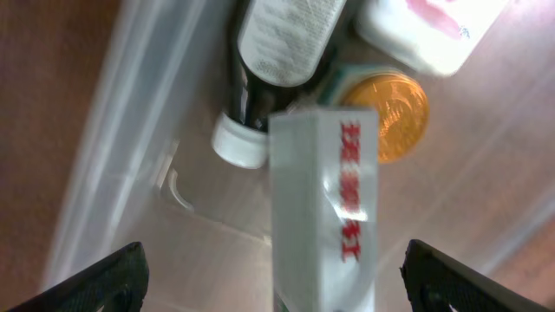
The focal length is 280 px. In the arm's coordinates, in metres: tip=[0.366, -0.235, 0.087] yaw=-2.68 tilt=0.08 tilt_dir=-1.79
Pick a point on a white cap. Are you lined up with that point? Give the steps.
White cap: pixel (239, 143)
Spot straight below the gripper: (270, 152)
Offset right in the image: about -0.016 m
Offset up in the image: about 0.019 m
Image right, in the arm's axes = (cos(yaw), sin(yaw)) = (cos(-2.68), sin(-2.68)) = (-0.895, -0.445)
Image up, in the arm's axes = (-sin(yaw), cos(yaw)) = (0.445, -0.895)
Move = offset right * image right + offset up * image up = -0.016 * (-0.895, -0.445) + 0.019 * (0.445, -0.895) = (0.023, -0.010) m
Goal = tip + move = (0.366, -0.235) + (0.023, -0.010) = (0.389, -0.245) m
Length of the move = sqrt(0.023^2 + (-0.010)^2) = 0.025 m
Lined up (within 0.02 m)? 0.025 >= 0.02, so no
